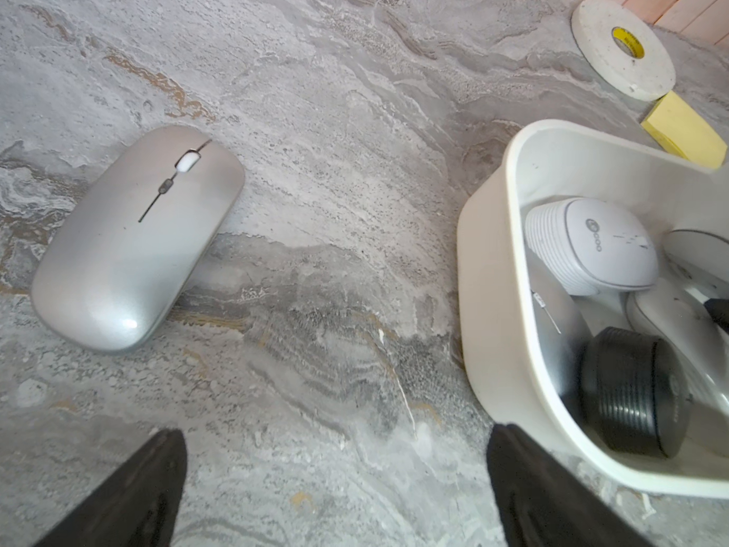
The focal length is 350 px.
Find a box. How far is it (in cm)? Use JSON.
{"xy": [486, 298], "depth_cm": 17.2}
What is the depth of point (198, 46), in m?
0.23
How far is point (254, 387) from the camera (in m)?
0.17
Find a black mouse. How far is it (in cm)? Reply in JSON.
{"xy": [628, 397], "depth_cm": 16.6}
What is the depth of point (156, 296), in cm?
15.0
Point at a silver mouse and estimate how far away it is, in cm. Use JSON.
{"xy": [136, 236], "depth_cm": 15.2}
